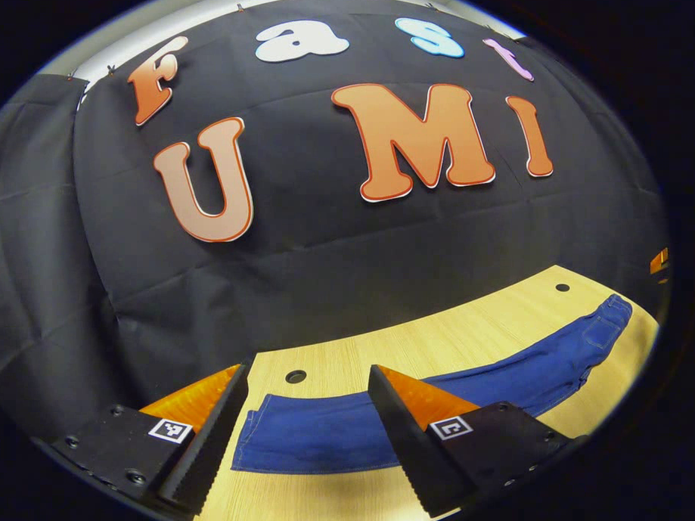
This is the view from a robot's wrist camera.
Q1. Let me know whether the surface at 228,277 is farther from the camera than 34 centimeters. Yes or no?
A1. Yes.

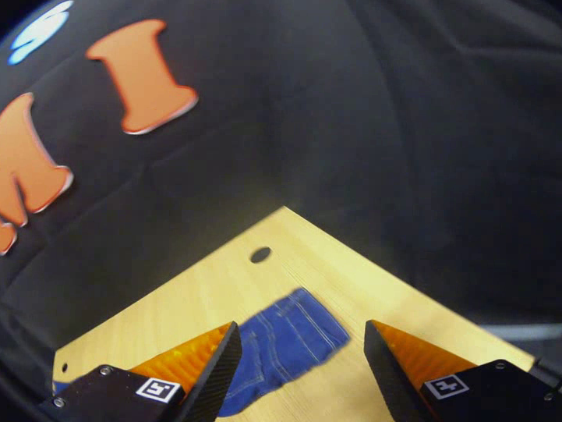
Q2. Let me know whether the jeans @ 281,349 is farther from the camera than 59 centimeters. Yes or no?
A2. No.

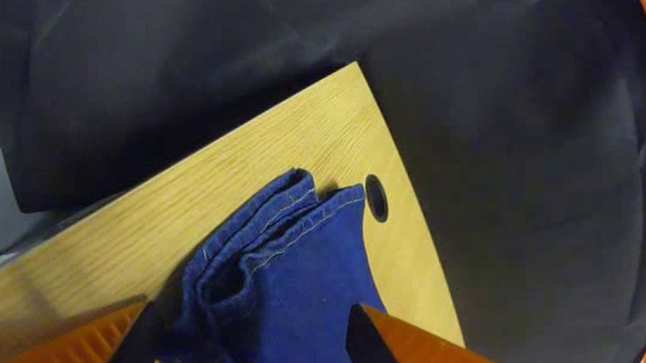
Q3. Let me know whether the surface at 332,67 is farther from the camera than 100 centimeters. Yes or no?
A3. No.

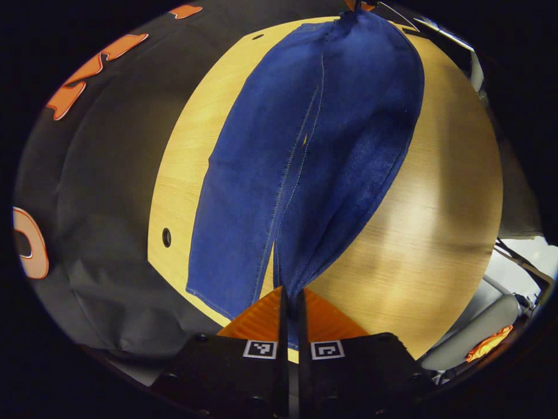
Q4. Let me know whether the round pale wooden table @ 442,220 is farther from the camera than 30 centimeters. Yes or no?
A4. No.

